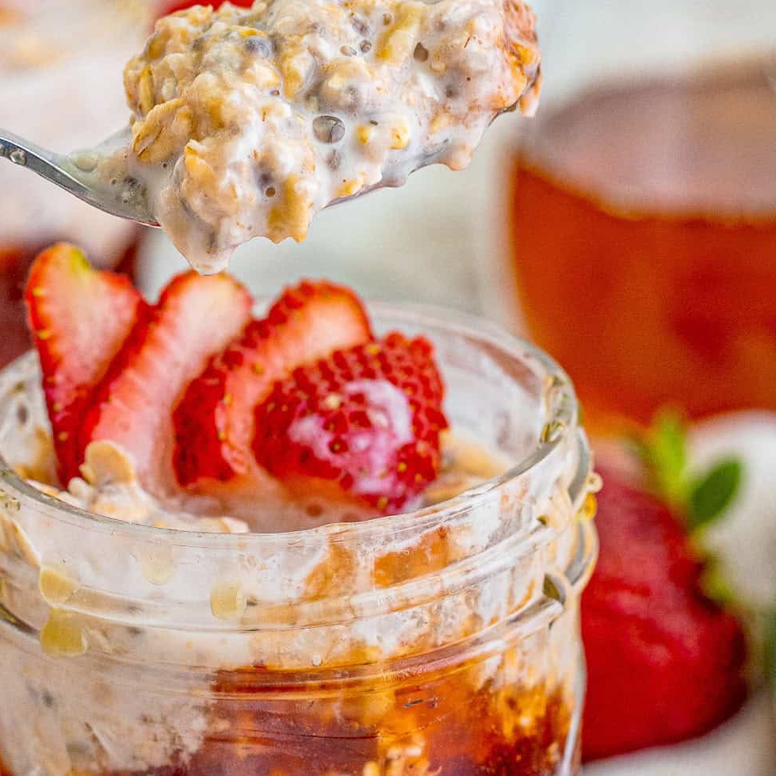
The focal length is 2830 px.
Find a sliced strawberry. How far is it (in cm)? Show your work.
Position in the image: (75, 338)
Edges: (64, 483), (81, 250)
Span in the image = √((81 - 64)² + (483 - 250)²) = 234 px
True span ≈ 2.7 cm
Depth = focal length · true span / span in the image = 2830 · 2.7 / 234 = 32.7 cm
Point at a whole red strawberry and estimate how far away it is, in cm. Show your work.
Position in the image: (657, 608)
Edges: (651, 745), (666, 417)
Span in the image = √((666 - 651)² + (745 - 417)²) = 328 px
True span ≈ 4.6 cm
Depth = focal length · true span / span in the image = 2830 · 4.6 / 328 = 39.7 cm
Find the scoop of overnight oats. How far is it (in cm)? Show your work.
Position in the image: (320, 94)
Edges: (130, 170), (530, 13)
Span in the image = √((530 - 130)² + (170 - 13)²) = 430 px
True span ≈ 4.6 cm
Depth = focal length · true span / span in the image = 2830 · 4.6 / 430 = 30.3 cm
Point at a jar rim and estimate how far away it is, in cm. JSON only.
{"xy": [380, 524], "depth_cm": 29.7}
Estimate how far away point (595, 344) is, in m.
0.48
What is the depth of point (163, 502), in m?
0.32
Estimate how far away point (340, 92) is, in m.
0.30
